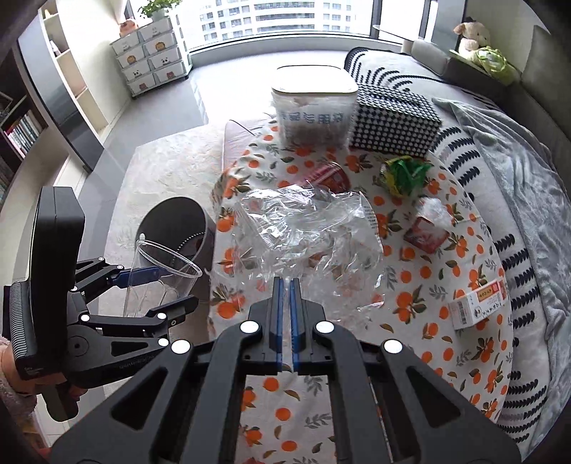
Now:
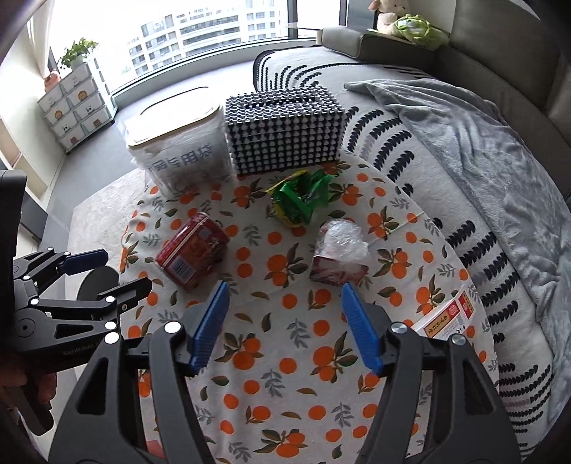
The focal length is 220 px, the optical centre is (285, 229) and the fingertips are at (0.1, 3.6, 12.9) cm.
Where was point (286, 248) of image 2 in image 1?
[386, 211]
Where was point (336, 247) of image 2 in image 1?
[433, 213]
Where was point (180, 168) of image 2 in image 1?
[311, 125]
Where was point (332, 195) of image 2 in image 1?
[420, 182]
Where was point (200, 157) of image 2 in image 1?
[332, 121]
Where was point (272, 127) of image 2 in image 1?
[391, 117]
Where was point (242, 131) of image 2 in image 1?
[369, 112]
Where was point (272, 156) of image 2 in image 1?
[382, 139]
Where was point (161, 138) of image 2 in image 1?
[312, 95]
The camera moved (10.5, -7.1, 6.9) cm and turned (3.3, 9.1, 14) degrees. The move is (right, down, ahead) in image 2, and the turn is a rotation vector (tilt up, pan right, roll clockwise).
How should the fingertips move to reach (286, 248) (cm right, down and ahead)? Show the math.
In image 1: (386, 211)
Lens distortion: too large to triangulate
Estimated depth ≈ 30.1 cm
Right of the camera = (x − centre x) × depth ÷ focal length = (286 − 285) × 30.1 ÷ 220 = 0.1 cm
Down from the camera = (y − centre y) × depth ÷ focal length = (248 − 229) × 30.1 ÷ 220 = 2.6 cm
From the fingertips = (right, down, depth) − fingertips = (0.1, 2.6, 30.1) − (0.1, 3.6, 12.9) = (0.0, -1.0, 17.2) cm
Is that point where the fingertips would close? no
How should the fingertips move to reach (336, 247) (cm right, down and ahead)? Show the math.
In image 1: (433, 213)
Lens distortion: too large to triangulate
Estimated depth ≈ 22.6 cm
Right of the camera ≈ 5.4 cm
Down from the camera ≈ 1.8 cm
From the fingertips = (right, down, depth) − fingertips = (5.4, 1.8, 22.6) − (0.1, 3.6, 12.9) = (5.3, -1.8, 9.7) cm
Is that point where the fingertips would close? no
